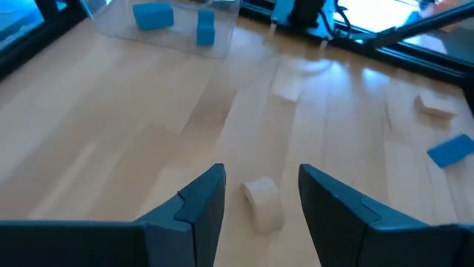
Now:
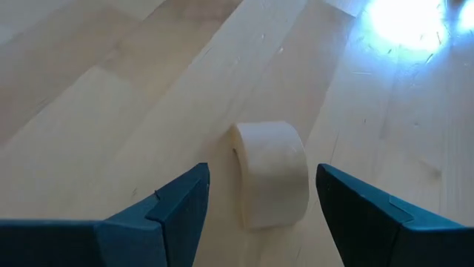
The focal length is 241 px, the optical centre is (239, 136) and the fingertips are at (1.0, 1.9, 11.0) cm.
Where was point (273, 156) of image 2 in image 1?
[265, 198]
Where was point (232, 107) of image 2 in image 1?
[238, 173]
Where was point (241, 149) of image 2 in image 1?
[250, 196]
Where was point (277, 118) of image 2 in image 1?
[262, 176]
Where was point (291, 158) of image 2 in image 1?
[273, 195]
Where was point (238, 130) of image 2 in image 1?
[246, 186]
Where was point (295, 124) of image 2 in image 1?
[272, 178]
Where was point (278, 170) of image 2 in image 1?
[268, 204]
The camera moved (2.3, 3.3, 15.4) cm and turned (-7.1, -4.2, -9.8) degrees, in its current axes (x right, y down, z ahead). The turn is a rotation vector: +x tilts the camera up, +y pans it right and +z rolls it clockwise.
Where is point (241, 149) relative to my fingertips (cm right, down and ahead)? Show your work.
In image 1: (250, 196)
Lens distortion: small
Corrected for the turn = (250, 196) rotated by (7.1, 4.2, 9.8) degrees = (260, 168)
Disparity in x = 260 - 241 = 19 px
Pixels from centre = 260 - 239 = 21 px
Depth = (focal length * move right - pixels from centre * move ahead) / disparity = (241 * 2.3 - 21 * 15.4) / 19 = (554.3 - 323.4) / 19 = 230.9 / 19 = 12.2 cm
Right of the camera = (x - centre x) * depth / focal length = (241 - 239) * 12.2 / 241 = 0.1 cm
Down from the camera = (y - centre y) * depth / focal length = (149 - 136) * 12.2 / 241 = 0.7 cm
From the fingertips = (right, down, depth) - fingertips = (0.1, 0.7, 12.2) - (1.0, 1.9, 11.0) = (-0.9, -1.2, 1.2) cm
Is that point where the fingertips would close? no
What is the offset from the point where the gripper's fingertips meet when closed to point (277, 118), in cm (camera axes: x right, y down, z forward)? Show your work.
In image 1: (262, 176)
Lens distortion: small
Corrected for the turn = (262, 176) rotated by (7.1, 4.2, 9.8) degrees = (275, 151)
Disparity in y = 151 - 118 = 33 px
Pixels from centre = 151 - 136 = 15 px
Depth = (focal length * move down - pixels from centre * move ahead) / disparity = (241 * 3.3 - 15 * 15.4) / 33 = (795.3 - 231) / 33 = 564.3 / 33 = 17.1 cm
Right of the camera = (x - centre x) * depth / focal length = (277 - 239) * 17.1 / 241 = 2.7 cm
Down from the camera = (y - centre y) * depth / focal length = (118 - 136) * 17.1 / 241 = -1.3 cm
From the fingertips = (right, down, depth) - fingertips = (2.7, -1.3, 17.1) - (1.0, 1.9, 11.0) = (1.7, -3.2, 6.1) cm
Is that point where the fingertips would close? no
